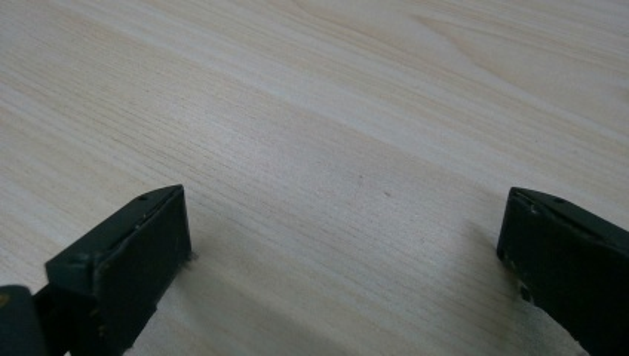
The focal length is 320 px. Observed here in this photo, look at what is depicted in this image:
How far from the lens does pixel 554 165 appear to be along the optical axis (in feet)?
0.372

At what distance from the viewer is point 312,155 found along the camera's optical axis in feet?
0.375

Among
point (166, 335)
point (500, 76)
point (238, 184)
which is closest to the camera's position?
point (166, 335)

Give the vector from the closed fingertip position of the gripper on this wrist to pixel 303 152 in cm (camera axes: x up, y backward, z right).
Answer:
(1.6, -0.3, -1.3)

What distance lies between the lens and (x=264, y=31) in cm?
14.3

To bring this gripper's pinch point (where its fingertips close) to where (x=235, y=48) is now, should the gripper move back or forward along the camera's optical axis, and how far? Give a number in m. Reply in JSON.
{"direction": "forward", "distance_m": 0.026}

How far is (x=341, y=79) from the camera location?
0.130m

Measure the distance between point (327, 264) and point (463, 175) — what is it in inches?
2.23

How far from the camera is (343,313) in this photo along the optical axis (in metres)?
0.091

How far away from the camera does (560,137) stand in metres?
0.119

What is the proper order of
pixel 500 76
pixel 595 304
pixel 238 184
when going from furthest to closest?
1. pixel 500 76
2. pixel 238 184
3. pixel 595 304

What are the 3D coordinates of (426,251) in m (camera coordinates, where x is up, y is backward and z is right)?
(-0.023, -0.100, 0.035)

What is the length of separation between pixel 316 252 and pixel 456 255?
0.141 feet

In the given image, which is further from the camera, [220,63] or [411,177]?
[220,63]

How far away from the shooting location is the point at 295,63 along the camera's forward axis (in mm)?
134

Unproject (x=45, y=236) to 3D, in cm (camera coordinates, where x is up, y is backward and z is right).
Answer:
(-1.9, -10.1, -8.5)

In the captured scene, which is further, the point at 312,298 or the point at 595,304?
the point at 312,298

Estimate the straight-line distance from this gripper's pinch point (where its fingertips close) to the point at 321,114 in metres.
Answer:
0.032

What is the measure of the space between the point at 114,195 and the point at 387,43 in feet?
0.400

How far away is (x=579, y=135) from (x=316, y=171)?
0.099m

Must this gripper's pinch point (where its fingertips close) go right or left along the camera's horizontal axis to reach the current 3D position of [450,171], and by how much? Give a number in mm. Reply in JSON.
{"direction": "right", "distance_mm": 39}

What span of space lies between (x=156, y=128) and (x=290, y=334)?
0.086m

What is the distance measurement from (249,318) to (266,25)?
0.121m

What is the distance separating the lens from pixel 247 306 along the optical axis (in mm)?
92

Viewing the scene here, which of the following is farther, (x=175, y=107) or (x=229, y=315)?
(x=175, y=107)

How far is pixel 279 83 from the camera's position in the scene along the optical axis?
12.9 centimetres

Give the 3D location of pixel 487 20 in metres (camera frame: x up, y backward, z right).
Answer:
(0.072, -0.147, 0.079)
